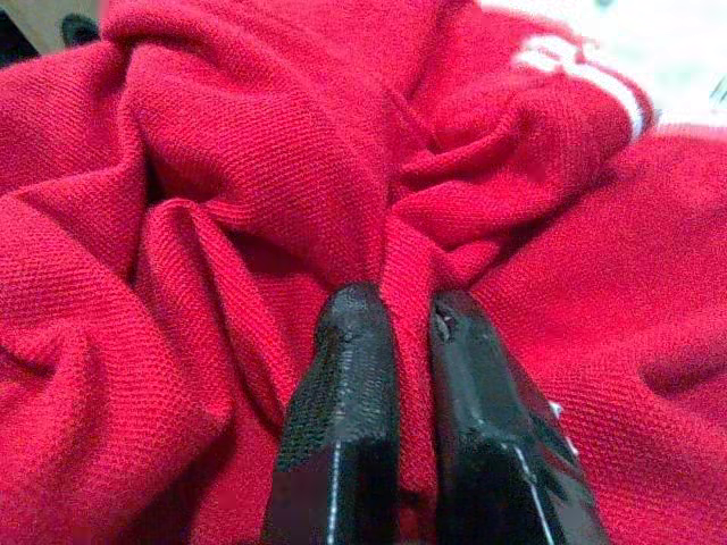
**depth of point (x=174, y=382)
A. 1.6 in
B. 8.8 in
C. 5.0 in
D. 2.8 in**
D

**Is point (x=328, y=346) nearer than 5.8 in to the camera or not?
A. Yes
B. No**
A

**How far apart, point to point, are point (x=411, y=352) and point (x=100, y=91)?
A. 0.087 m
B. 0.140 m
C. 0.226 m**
A

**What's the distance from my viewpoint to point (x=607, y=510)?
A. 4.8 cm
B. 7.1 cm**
B

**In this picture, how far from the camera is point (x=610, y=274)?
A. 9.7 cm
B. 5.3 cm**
A

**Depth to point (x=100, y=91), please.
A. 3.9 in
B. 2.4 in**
A

